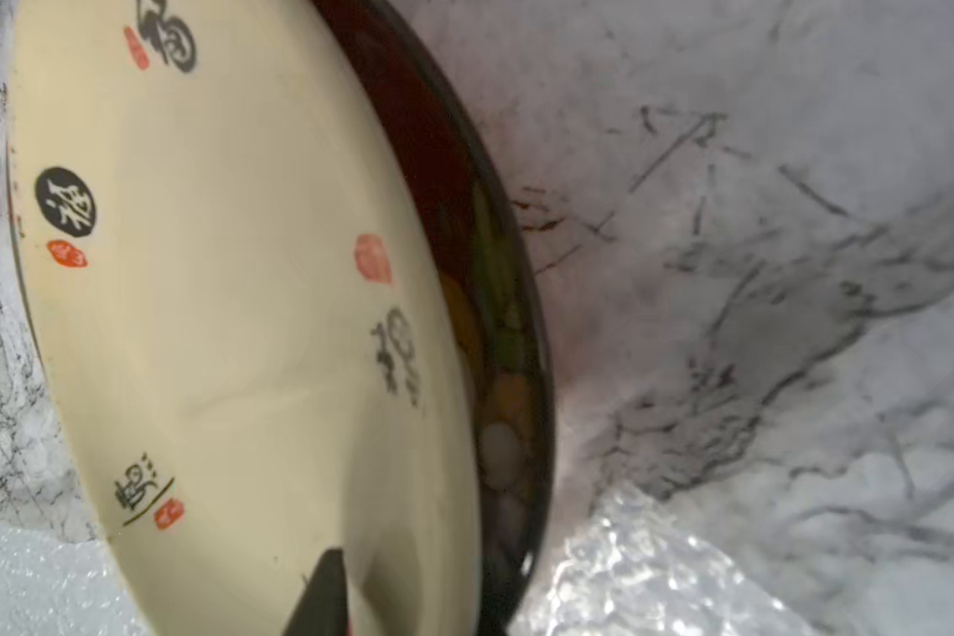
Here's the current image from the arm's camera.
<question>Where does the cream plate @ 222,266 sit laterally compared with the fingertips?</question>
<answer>left 0.039 m</answer>
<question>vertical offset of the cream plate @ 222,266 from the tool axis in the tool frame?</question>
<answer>up 0.033 m</answer>
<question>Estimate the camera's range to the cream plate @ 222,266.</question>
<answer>0.123 m</answer>
